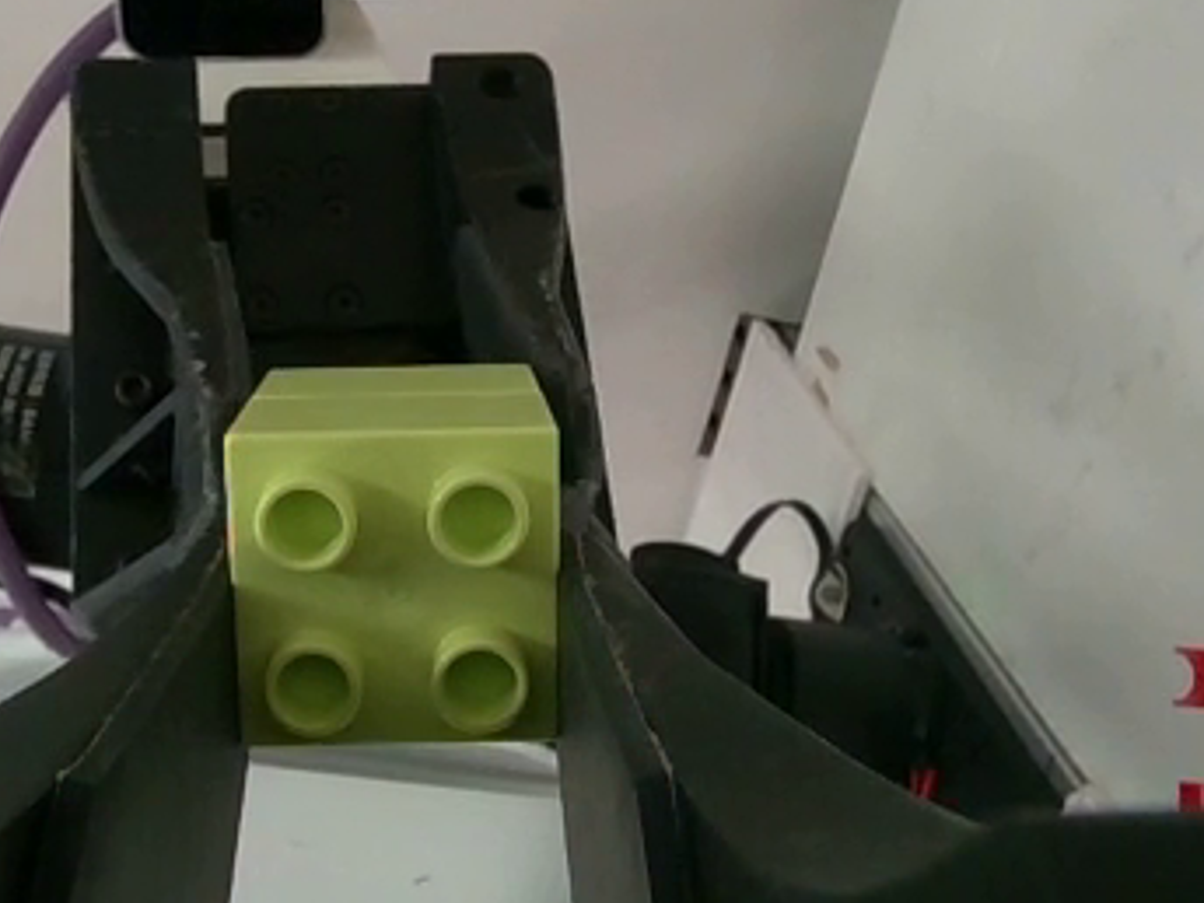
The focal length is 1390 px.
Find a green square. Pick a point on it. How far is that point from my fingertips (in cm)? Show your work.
Where the fingertips would meet: pixel (406, 567), depth ~ 14.9 cm
Green square: pixel (390, 484), depth ~ 13.3 cm
Forward = object depth - fingertip depth = 13.3 - 14.9 = -1.6 cm
Right of the fingertips ~ -0.1 cm
Down from the fingertips ~ -1.0 cm
Distance = sqrt(forward**2 + right**2 + down**2) = sqrt((-1.6)**2 + (-0.1)**2 + (-1.0)**2) = 1.9 cm
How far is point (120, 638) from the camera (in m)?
0.11
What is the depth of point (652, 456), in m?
0.84
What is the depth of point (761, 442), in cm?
74.7
